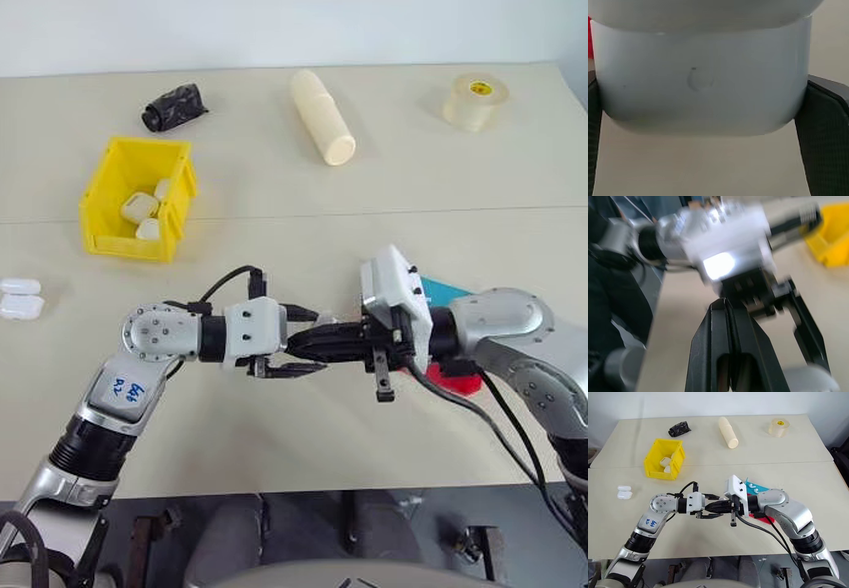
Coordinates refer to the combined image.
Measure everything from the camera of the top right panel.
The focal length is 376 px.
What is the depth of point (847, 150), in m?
0.069
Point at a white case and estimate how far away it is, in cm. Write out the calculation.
Location: (704, 31)
Endpoints: (593, 34), (811, 22)
Size in pixels = √((811 − 593)² + (34 − 22)²) = 218 px
True size ≈ 5.0 cm
Depth = focal length × true size ÷ size in pixels = 376 × 5.0 ÷ 218 = 8.6 cm
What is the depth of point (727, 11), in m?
0.076
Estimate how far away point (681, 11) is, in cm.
7.7
